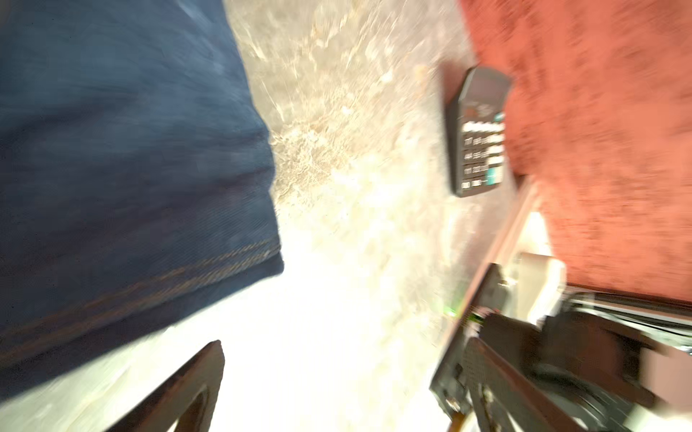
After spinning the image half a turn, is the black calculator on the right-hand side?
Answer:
no
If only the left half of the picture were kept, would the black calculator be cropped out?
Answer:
yes
